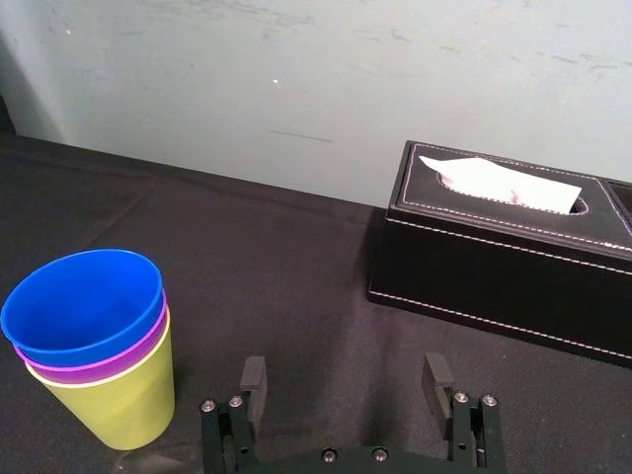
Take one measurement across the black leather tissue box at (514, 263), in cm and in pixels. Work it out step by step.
True size ~ 14.6 cm
Opposite edges: (498, 332), (539, 166)
Size in pixels = sqrt((539 - 498)**2 + (332 - 166)**2) = 171 px
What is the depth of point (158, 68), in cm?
70.0
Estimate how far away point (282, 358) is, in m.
0.278
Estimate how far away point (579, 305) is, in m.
0.274
